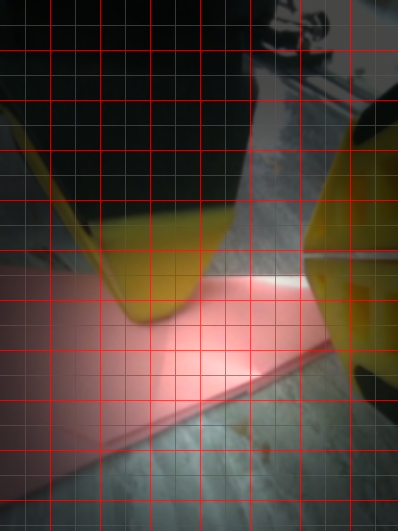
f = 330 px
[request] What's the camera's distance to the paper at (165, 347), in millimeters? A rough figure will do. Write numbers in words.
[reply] Ninety-five millimetres
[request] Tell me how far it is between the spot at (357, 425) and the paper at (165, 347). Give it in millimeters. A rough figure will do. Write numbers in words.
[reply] Fifty-seven millimetres
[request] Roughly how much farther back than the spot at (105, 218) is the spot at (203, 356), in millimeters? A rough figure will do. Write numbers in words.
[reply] Twenty-eight millimetres
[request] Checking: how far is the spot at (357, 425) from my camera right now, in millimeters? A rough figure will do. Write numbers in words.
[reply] Eighty-seven millimetres
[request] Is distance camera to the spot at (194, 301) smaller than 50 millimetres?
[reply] No
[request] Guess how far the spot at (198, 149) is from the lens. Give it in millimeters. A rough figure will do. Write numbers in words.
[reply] Seventy-four millimetres
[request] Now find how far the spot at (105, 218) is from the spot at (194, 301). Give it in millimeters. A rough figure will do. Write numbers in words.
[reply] Forty-nine millimetres
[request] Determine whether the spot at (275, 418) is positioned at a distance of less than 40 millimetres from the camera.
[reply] No
